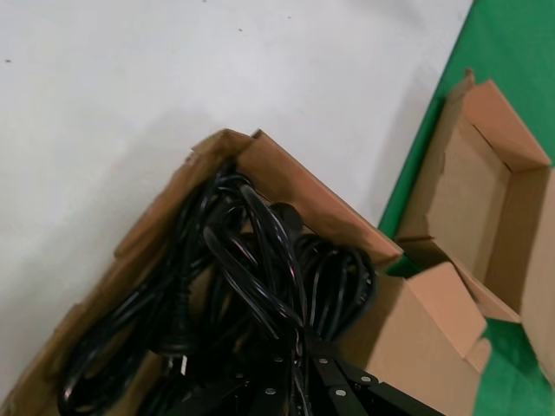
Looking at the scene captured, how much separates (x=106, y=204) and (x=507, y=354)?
532 millimetres

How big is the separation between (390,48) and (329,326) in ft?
1.153

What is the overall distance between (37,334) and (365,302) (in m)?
0.240

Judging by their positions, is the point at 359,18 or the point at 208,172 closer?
the point at 208,172

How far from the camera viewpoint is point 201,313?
0.266m

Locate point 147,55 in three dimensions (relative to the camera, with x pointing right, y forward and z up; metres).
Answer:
(-0.109, 0.279, 0.128)

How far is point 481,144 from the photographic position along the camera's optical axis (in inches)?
19.22

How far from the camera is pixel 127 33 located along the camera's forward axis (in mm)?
274

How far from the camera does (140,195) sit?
263mm

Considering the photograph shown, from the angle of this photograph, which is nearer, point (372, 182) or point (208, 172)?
point (208, 172)

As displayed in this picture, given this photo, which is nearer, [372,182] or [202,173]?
[202,173]

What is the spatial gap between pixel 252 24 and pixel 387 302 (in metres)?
0.296

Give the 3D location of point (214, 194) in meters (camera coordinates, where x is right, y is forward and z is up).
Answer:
(-0.051, 0.270, 0.013)

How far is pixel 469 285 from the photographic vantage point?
1.211 ft

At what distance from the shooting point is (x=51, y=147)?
0.237 meters

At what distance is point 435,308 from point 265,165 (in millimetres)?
230

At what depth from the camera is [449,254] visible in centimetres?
34.3

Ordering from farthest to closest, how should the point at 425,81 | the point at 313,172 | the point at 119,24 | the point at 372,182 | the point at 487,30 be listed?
the point at 487,30, the point at 425,81, the point at 372,182, the point at 313,172, the point at 119,24

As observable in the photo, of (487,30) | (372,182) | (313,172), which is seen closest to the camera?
(313,172)

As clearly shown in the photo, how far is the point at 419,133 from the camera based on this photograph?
43.0 centimetres

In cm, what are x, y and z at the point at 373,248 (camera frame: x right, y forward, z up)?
(8.8, 31.7, -3.5)

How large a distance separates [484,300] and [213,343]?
0.312m

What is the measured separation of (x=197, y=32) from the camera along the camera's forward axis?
304 millimetres
